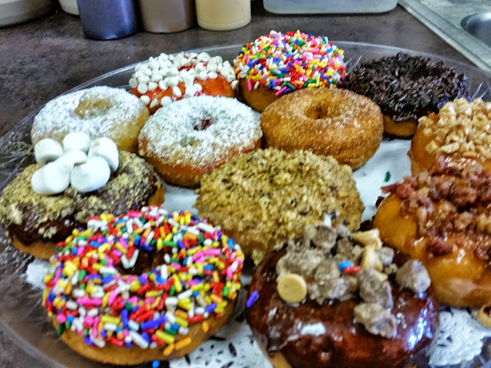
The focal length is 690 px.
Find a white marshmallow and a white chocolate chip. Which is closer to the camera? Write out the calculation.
White marshmallow: pixel (90, 175), depth ~ 34.9 cm
White chocolate chip: pixel (291, 288), depth ~ 29.2 cm
Comparison: 29.2 < 34.9
Closer to the camera: white chocolate chip
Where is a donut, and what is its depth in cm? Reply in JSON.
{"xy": [141, 285], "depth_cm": 30.7}
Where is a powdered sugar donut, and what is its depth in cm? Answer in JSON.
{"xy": [197, 137], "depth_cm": 39.3}
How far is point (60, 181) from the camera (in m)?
0.351
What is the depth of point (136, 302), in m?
0.301
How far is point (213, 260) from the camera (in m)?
0.316
